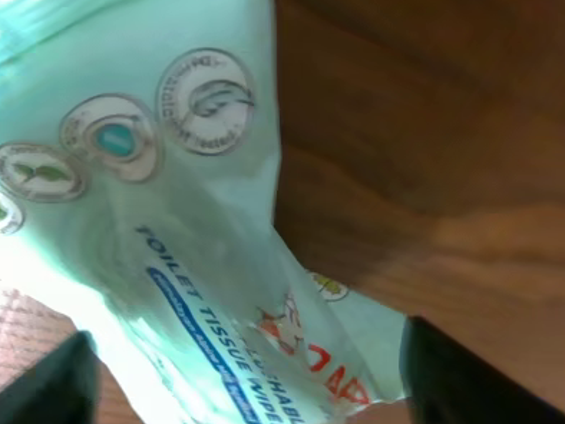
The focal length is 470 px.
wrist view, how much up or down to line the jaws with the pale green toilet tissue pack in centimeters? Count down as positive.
-4.2
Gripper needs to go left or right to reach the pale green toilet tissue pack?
left
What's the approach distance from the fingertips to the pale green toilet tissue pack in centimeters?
1.4
